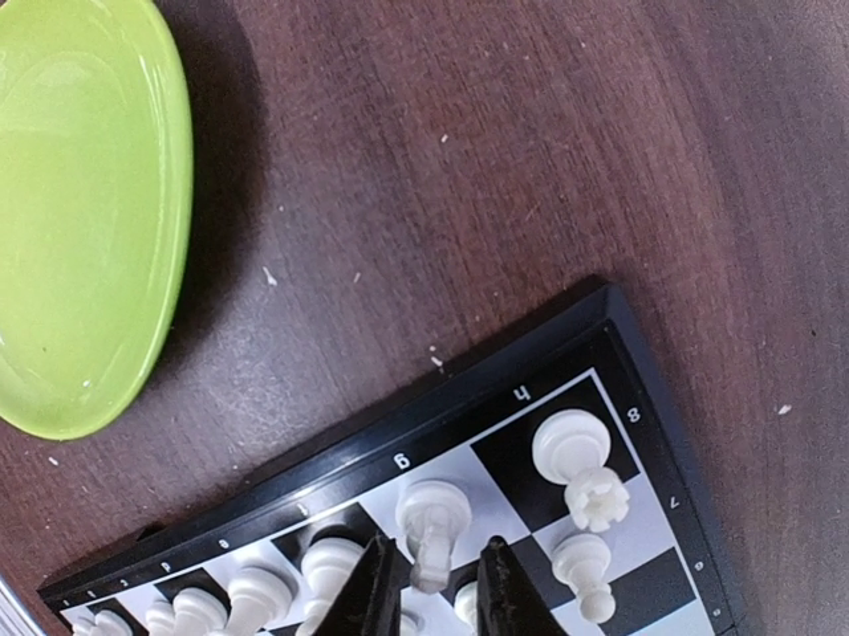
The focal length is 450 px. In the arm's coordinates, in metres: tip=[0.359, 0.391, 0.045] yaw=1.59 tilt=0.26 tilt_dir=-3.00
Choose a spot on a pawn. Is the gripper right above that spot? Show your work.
Pawn: pixel (581, 557)
Where the gripper would land: (441, 491)
Error right in the image ≈ 0.037 m
Error up in the image ≈ -0.010 m
Image right, in the arm's axes = (cos(yaw), sin(yaw)) = (cos(1.59), sin(1.59)) = (-0.019, 1.000)
Image up, in the arm's axes = (-sin(yaw), cos(yaw)) = (-1.000, -0.019)
Move = error right × image right + error up × image up = 0.037 × (-0.019, 1.000) + (-0.010) × (-1.000, -0.019) = (0.009, 0.037) m
Goal = tip + move = (0.359, 0.391) + (0.009, 0.037) = (0.368, 0.428) m
Length of the move = √(0.009² + 0.037²) = 0.038 m
Lined up (within 0.02 m)? 0.038 ≥ 0.02, so no
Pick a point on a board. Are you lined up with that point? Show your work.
Board: pixel (464, 433)
Where the gripper would land: (441, 491)
Error right in the image ≈ 0.006 m
Error up in the image ≈ 0.026 m
Image right, in the arm's axes = (cos(yaw), sin(yaw)) = (cos(1.59), sin(1.59)) = (-0.019, 1.000)
Image up, in the arm's axes = (-sin(yaw), cos(yaw)) = (-1.000, -0.019)
Move = error right × image right + error up × image up = 0.006 × (-0.019, 1.000) + 0.026 × (-1.000, -0.019) = (-0.026, 0.006) m
Goal = tip + move = (0.359, 0.391) + (-0.026, 0.006) = (0.333, 0.397) m
Length of the move = √((-0.026)² + 0.006²) = 0.027 m
Lined up (within 0.02 m)? 0.027 ≥ 0.02, so no
